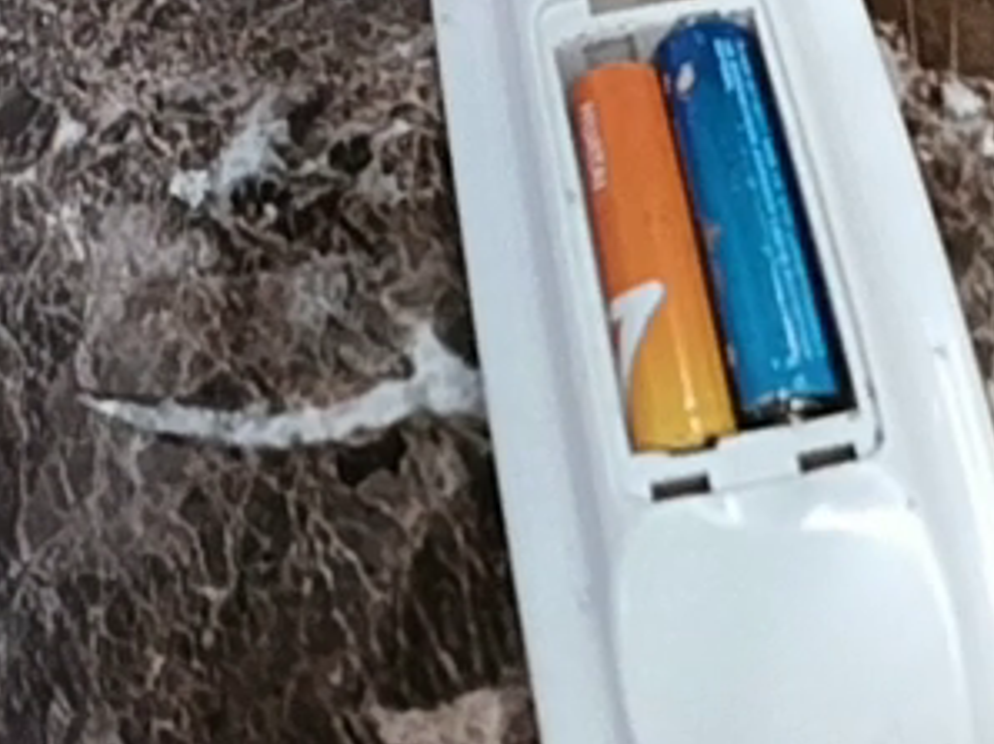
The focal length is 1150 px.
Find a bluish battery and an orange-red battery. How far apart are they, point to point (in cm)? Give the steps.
Bluish battery: pixel (752, 221), depth ≈ 11.1 cm
Orange-red battery: pixel (672, 365), depth ≈ 10.8 cm
Gap across the image ≈ 1.6 cm
Depth gap = 11.1 − 10.8 = 0.3 cm
Total distance = √(gap across the image² + depth gap²) = √(1.6² + 0.3²) = 1.6 cm
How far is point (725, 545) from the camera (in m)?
0.101
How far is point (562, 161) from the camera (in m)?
0.115
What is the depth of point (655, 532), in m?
0.102
